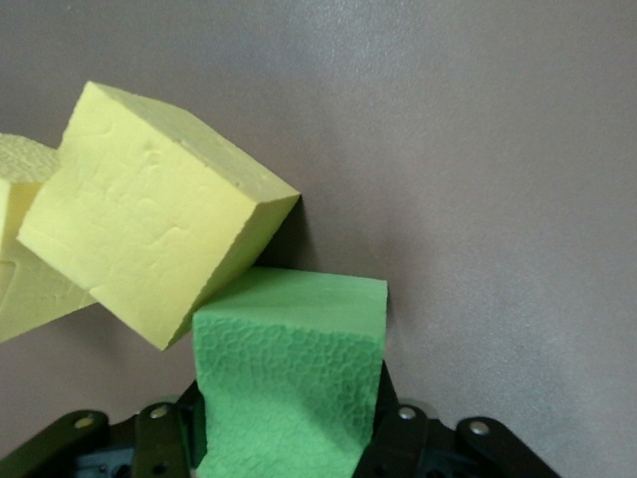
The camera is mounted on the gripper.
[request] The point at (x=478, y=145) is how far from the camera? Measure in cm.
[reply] Roughly 15.3 cm from the viewpoint.
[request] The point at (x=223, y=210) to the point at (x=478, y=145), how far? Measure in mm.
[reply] I'd say 104 mm.
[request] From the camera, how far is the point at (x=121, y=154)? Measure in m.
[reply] The depth is 0.115 m.
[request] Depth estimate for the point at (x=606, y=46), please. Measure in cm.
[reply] 14.0 cm.
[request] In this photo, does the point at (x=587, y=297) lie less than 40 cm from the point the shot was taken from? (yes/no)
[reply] yes
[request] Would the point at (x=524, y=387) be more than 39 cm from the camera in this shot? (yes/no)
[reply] no
